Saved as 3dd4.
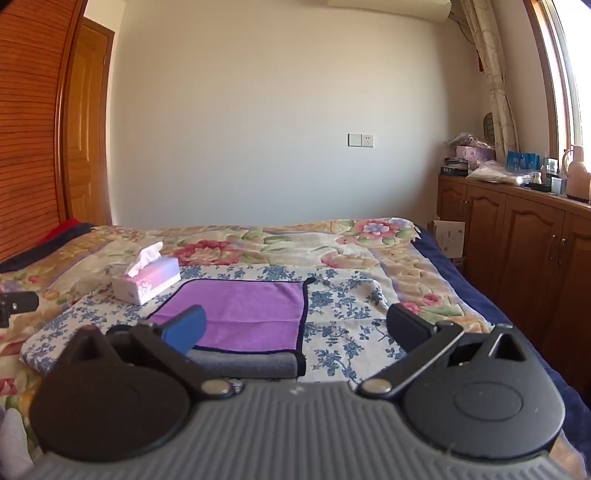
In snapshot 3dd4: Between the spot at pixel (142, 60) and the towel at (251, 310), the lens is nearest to the towel at (251, 310).
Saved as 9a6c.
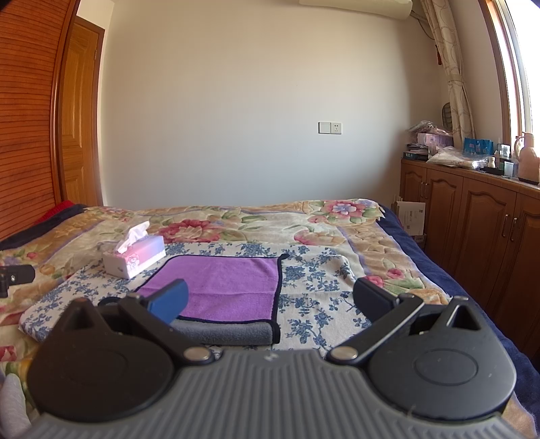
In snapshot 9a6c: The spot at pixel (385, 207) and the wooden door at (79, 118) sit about 2.2 meters from each other.
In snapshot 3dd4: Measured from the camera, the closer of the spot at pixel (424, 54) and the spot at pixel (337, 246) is the spot at pixel (337, 246).
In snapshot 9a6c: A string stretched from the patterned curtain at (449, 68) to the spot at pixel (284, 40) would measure 1.2 meters.
